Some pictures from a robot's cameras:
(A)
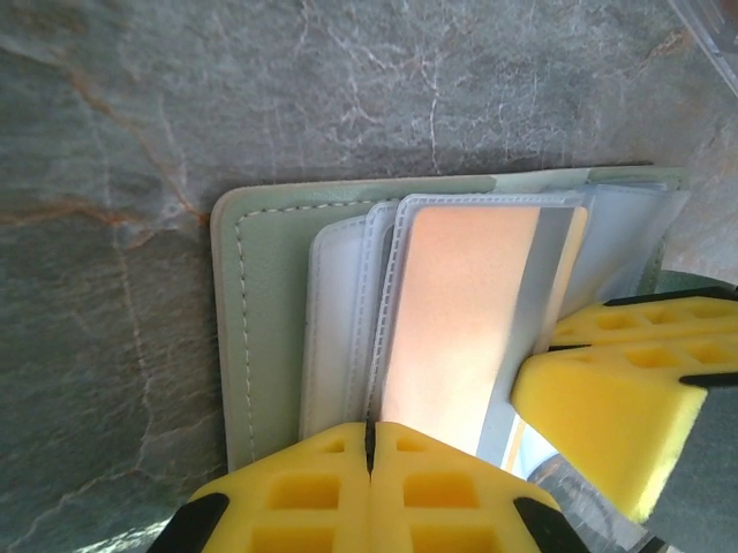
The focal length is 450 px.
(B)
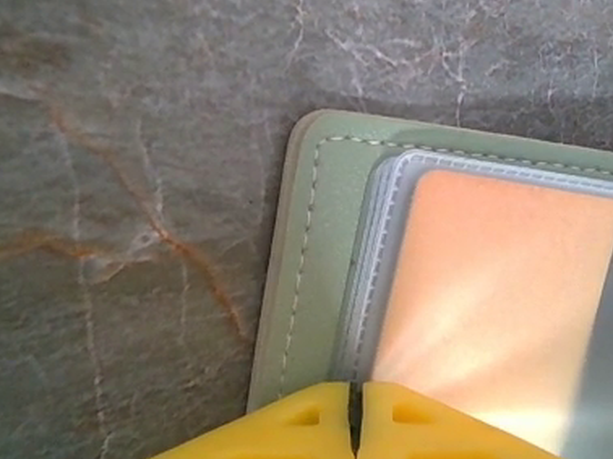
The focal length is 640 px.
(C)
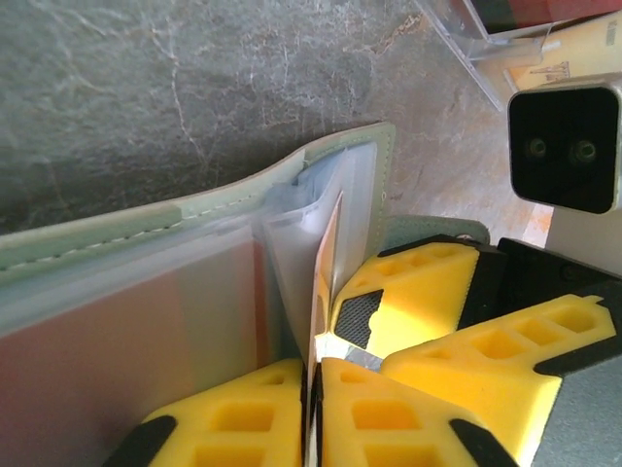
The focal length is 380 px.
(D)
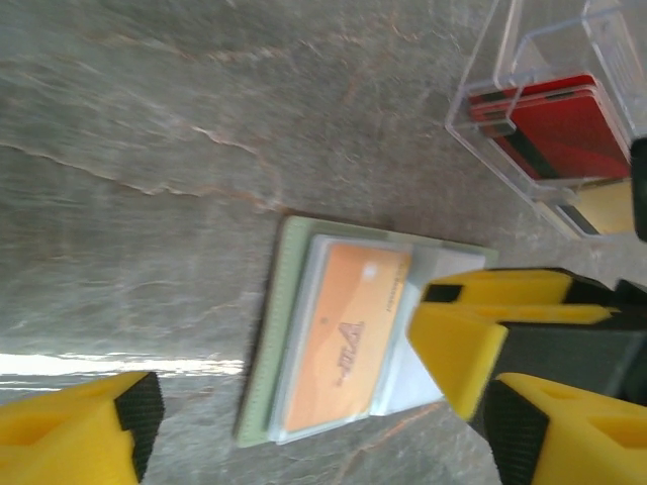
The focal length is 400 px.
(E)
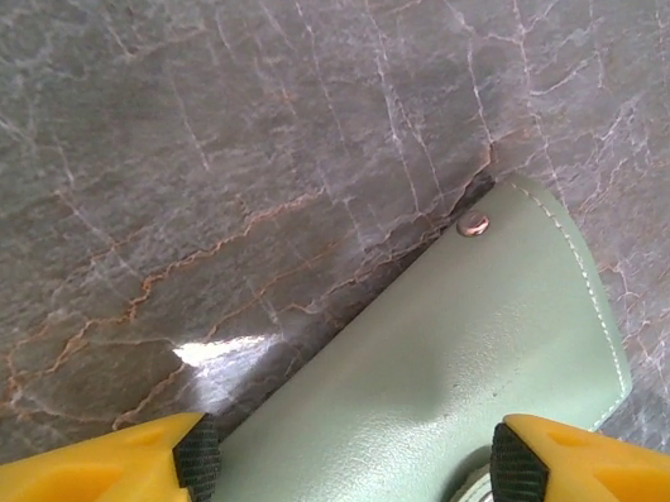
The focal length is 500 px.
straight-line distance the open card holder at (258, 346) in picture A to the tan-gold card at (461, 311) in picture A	4.5 cm.
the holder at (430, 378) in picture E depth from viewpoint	9.9 cm.
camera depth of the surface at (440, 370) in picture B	9.8 cm.
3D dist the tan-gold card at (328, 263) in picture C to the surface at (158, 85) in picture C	6.9 cm.
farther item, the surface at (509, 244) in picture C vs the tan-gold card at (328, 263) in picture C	The surface at (509, 244) in picture C.
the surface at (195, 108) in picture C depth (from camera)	7.7 cm.
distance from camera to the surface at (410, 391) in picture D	22.8 cm.
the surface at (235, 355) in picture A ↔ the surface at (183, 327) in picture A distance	1.0 cm.
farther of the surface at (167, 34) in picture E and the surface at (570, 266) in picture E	The surface at (570, 266) in picture E.
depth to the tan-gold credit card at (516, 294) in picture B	10.0 cm.
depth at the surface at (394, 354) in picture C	10.0 cm.
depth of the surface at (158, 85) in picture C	6.9 cm.
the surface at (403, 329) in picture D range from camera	20.9 cm.
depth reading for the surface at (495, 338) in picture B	10.0 cm.
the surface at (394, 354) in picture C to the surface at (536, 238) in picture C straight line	65.3 cm.
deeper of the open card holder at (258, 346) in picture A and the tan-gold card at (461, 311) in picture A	The tan-gold card.
